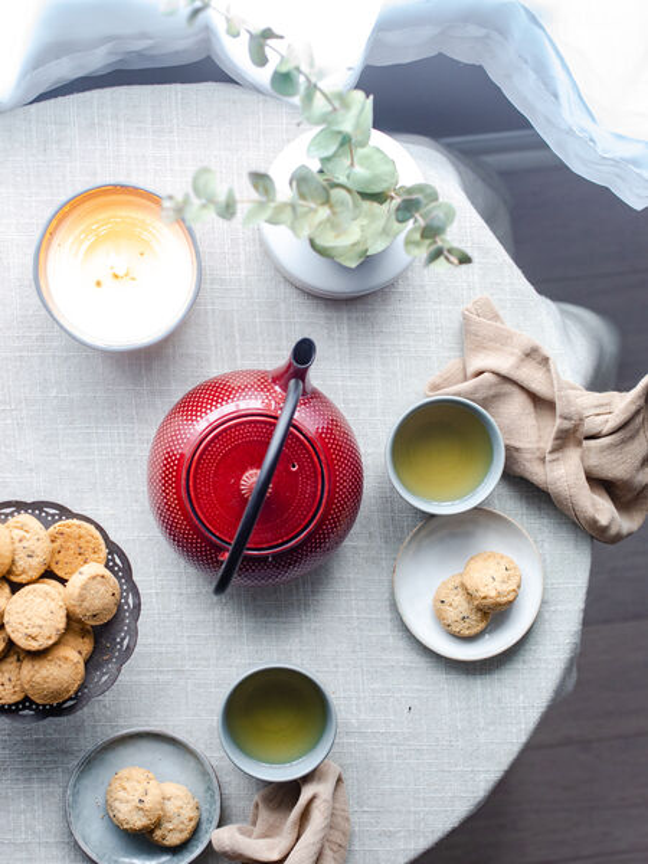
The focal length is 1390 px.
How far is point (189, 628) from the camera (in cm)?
105.3
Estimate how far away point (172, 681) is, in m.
1.05
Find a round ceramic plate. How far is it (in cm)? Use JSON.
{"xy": [450, 559], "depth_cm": 107.1}
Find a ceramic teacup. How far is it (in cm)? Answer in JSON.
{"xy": [478, 486], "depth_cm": 104.4}
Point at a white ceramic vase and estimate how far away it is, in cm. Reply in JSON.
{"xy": [329, 268], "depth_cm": 102.2}
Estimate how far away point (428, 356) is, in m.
1.07
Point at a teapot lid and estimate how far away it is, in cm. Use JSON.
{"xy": [239, 475], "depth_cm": 95.8}
